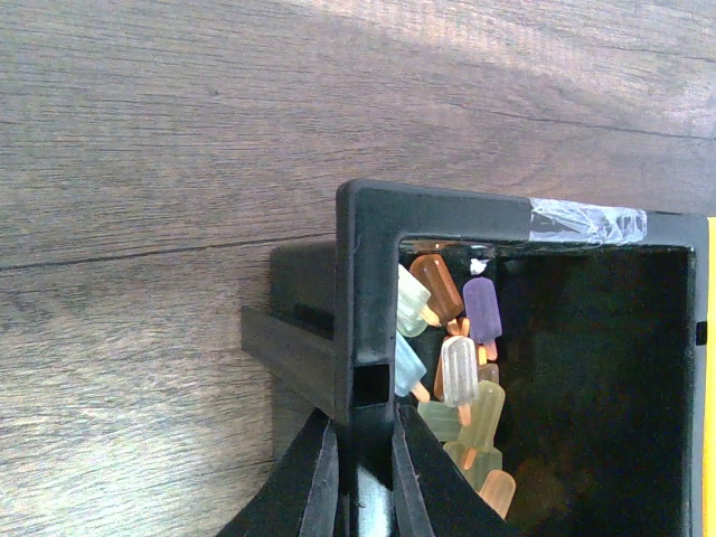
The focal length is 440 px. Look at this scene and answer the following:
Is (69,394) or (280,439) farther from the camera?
(280,439)

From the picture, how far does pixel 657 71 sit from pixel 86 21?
0.286m

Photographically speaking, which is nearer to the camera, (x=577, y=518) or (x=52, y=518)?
(x=52, y=518)

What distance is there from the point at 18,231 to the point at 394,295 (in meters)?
0.104

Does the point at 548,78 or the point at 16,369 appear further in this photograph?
the point at 548,78

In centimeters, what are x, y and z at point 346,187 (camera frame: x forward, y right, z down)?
(7.5, -0.3, -1.5)

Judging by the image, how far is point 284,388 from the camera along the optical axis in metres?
0.146

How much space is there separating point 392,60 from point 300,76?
0.130 feet

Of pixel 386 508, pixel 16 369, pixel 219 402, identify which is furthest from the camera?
pixel 219 402

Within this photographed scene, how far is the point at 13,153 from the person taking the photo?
11.3 centimetres

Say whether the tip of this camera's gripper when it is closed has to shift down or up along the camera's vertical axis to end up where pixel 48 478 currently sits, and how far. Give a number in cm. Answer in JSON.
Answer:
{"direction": "down", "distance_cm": 2.2}

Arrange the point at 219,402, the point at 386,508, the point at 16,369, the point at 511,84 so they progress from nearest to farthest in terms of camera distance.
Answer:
the point at 386,508
the point at 16,369
the point at 219,402
the point at 511,84

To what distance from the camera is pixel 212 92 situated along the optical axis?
0.137 meters

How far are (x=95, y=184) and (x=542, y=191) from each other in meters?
0.183

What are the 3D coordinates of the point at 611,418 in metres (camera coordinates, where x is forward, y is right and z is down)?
(0.148, 0.085, 0.050)

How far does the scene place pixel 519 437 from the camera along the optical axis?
17.9 cm

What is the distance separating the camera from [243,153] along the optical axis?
0.142m

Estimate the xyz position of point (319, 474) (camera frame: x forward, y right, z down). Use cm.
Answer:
(6.3, -0.6, 2.9)

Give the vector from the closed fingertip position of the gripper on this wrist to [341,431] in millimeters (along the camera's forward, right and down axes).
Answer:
(-20, -4, -7)

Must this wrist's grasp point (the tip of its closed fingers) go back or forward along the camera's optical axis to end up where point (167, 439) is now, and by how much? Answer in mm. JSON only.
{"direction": "forward", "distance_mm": 37}

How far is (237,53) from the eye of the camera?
0.140m

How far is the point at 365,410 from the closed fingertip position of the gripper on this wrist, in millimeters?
22

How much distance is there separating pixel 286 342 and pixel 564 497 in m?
0.127

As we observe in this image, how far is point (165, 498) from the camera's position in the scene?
5.22 inches

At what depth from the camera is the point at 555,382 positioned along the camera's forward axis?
16.5 cm

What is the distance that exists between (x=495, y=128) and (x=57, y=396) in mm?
188

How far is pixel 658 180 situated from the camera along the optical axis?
257mm
